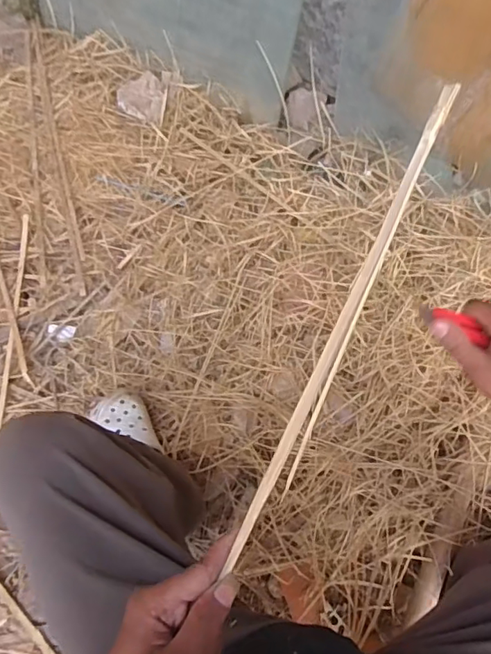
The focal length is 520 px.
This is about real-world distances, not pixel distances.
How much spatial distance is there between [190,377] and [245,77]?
2.123 ft

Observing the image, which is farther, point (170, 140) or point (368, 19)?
point (170, 140)

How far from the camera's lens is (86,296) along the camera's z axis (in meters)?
1.09

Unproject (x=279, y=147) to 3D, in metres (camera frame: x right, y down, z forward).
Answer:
(0.077, -0.366, 1.131)

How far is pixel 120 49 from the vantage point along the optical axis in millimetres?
1301

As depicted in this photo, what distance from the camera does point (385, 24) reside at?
1.00m

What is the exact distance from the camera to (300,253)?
3.348 feet

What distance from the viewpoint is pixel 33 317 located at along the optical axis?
3.526 feet

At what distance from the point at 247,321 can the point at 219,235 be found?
0.664 ft

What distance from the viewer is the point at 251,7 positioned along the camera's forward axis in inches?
42.39

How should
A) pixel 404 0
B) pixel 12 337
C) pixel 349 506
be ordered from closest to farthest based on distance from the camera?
pixel 349 506 < pixel 404 0 < pixel 12 337

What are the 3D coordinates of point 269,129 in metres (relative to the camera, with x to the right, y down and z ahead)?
(0.059, -0.420, 1.185)

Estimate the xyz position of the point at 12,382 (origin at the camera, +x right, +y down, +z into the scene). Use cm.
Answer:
(-43.6, 11.2, 102.5)

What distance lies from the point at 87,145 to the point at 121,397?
0.59 metres

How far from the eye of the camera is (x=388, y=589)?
0.77 metres

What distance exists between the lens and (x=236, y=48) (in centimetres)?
114.3

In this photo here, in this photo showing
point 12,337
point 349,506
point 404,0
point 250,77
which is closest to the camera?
point 349,506

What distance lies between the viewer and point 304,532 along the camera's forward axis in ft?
2.73

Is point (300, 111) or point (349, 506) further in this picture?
point (300, 111)

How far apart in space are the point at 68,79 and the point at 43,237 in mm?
401

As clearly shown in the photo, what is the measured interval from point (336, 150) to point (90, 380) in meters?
0.68

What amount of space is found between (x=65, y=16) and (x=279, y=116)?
58.0cm

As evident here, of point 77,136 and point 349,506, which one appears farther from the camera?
point 77,136
